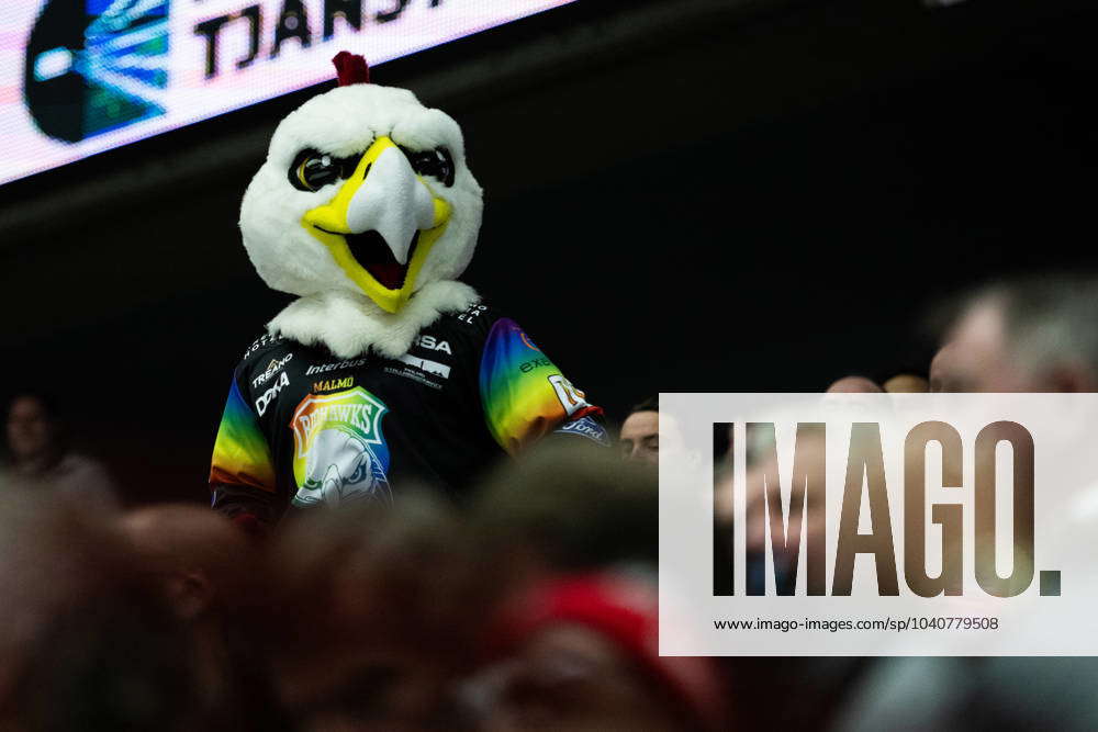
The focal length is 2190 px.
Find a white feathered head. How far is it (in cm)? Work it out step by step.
Pixel: (361, 194)
Endpoints: (245, 245), (462, 153)
Size in pixels = sqrt((462 - 245)**2 + (245 - 153)**2) = 236 px
Real size ~ 47.6 cm
Depth = focal length * real size / size in pixels = 2190 * 47.6 / 236 = 441.7 cm
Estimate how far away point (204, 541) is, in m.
3.63
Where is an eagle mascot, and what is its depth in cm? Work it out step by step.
Pixel: (374, 318)
Endpoints: (361, 58), (381, 499)
Size in pixels = sqrt((381 - 361)**2 + (499 - 58)**2) = 441 px
Real size ~ 88.2 cm
Depth = focal length * real size / size in pixels = 2190 * 88.2 / 441 = 438.0 cm
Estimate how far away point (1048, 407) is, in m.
3.86
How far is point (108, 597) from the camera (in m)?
3.51
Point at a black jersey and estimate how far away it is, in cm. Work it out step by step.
Pixel: (388, 414)
Endpoints: (213, 453), (566, 381)
Size in pixels = sqrt((566 - 213)**2 + (453 - 381)**2) = 360 px
Real size ~ 70.9 cm
Depth = focal length * real size / size in pixels = 2190 * 70.9 / 360 = 431.3 cm
